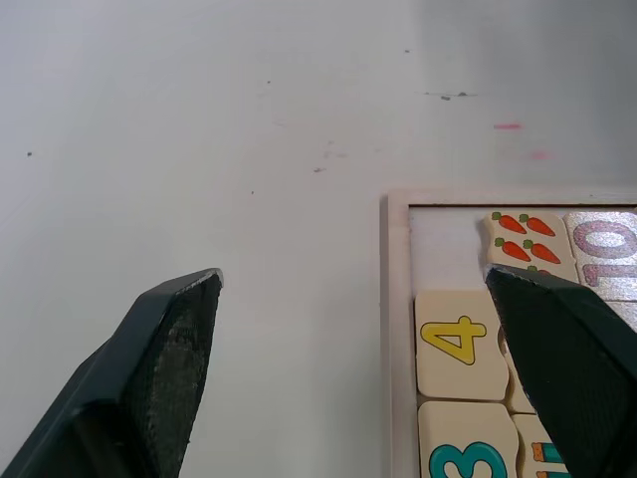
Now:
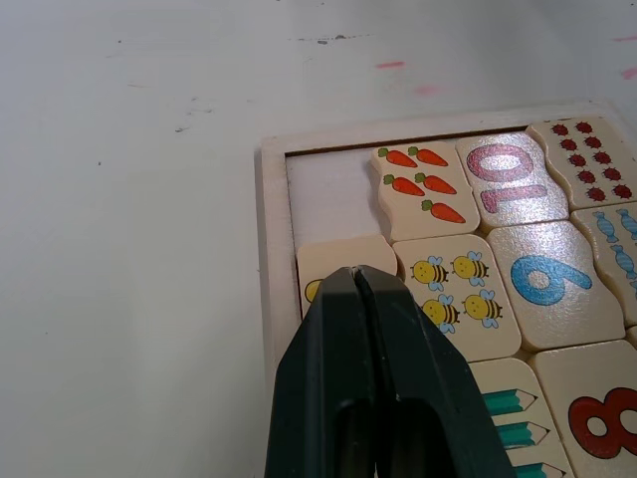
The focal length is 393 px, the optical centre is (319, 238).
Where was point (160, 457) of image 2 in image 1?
[298, 443]
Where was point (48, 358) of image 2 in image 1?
[215, 350]
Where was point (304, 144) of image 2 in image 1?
[425, 197]
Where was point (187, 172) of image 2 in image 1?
[324, 210]
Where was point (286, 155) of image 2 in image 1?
[409, 206]
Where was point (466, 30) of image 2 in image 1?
[586, 97]
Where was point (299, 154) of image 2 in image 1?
[420, 207]
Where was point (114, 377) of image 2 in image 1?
[264, 375]
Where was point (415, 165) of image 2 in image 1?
[524, 232]
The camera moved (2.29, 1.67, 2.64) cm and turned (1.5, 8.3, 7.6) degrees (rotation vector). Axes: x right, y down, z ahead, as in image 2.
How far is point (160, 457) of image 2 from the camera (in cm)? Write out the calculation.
Match in image 1: (298, 443)
Lens distortion: small
Corrected for the turn = (298, 443) rotated by (-1.5, -8.3, -7.6) degrees = (269, 464)
Parallax in x = 269 - 160 = 109 px
Pixels from centre = 269 - 319 = -50 px
Depth = (focal length * move right - pixels from centre * move ahead) / parallax = (393 * 2.29 - (-50) * 2.64) / 109 = (899.97 - (-132)) / 109 = 1031.97 / 109 = 9.5 cm
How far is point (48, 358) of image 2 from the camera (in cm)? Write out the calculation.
Match in image 1: (215, 350)
Lens distortion: small
Corrected for the turn = (215, 350) rotated by (-1.5, -8.3, -7.6) degrees = (168, 384)
Parallax in x = 168 - 48 = 120 px
Pixels from centre = 168 - 319 = -151 px
Depth = (focal length * move right - pixels from centre * move ahead) / parallax = (393 * 2.29 - (-151) * 2.64) / 120 = (899.97 - (-398.64)) / 120 = 1298.61 / 120 = 10.8 cm
